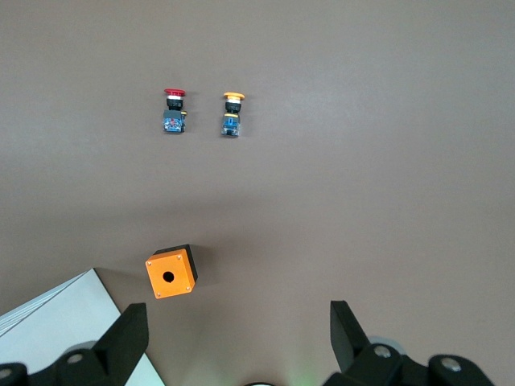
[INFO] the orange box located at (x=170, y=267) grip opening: 8.7 centimeters
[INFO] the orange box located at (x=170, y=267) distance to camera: 58.8 centimeters
